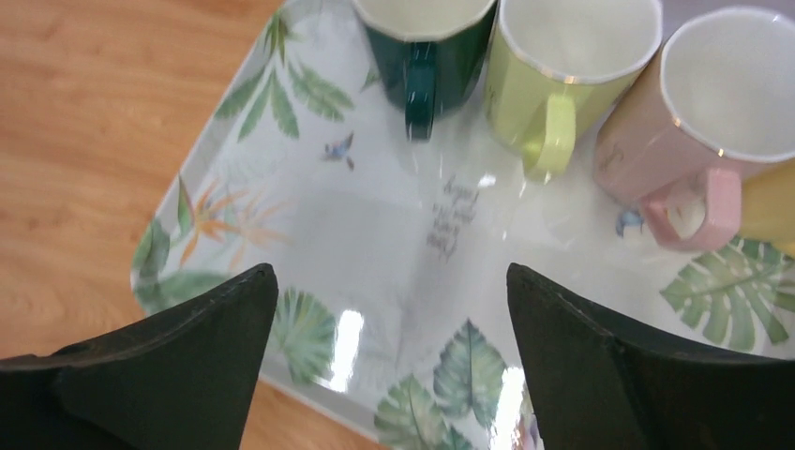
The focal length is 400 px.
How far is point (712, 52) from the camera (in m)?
0.206
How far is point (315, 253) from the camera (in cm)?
30.8
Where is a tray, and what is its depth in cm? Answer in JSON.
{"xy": [390, 224], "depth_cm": 30.6}
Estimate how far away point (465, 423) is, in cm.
26.9
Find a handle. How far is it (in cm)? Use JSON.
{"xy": [421, 65], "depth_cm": 22.4}
